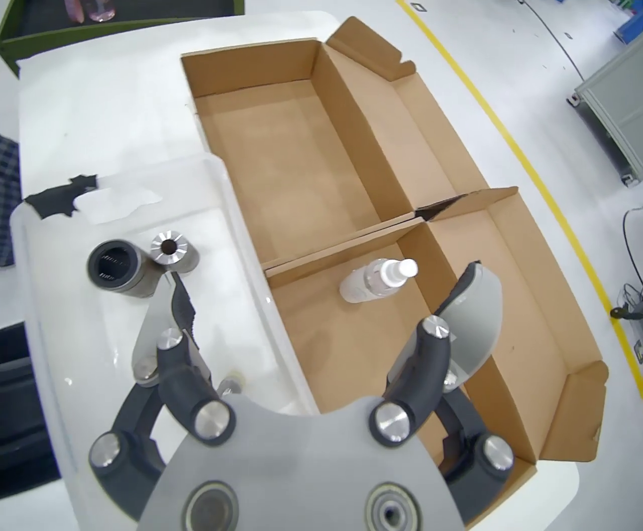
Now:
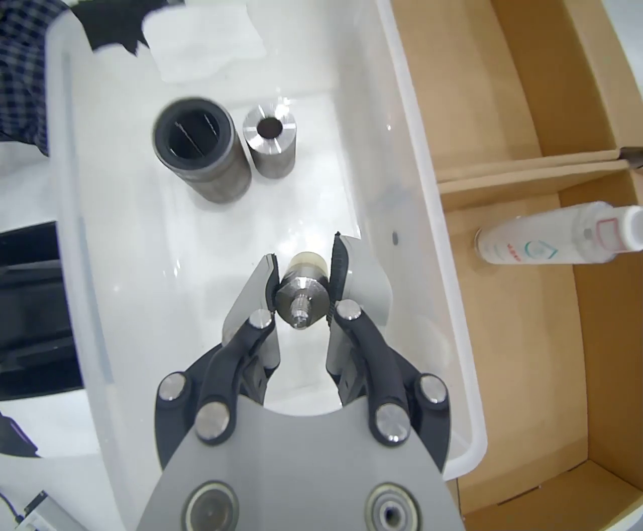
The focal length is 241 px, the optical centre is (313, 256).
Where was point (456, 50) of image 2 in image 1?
[307, 161]
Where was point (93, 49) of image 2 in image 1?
[42, 219]
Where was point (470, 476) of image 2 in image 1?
hidden
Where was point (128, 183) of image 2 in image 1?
[72, 295]
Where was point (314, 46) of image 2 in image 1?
[195, 188]
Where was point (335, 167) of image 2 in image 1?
[229, 256]
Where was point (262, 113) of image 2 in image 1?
[162, 238]
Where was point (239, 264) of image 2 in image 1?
hidden
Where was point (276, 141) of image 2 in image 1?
[174, 254]
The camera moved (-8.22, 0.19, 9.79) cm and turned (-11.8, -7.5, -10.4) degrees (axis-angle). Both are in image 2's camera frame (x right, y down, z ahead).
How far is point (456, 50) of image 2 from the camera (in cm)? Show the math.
Match in image 1: (307, 161)
Lens distortion: too large to triangulate
Depth by eye: about 23.5 cm
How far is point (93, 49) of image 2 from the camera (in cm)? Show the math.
Match in image 1: (42, 219)
Lens distortion: too large to triangulate
Depth by eye: about 13.5 cm
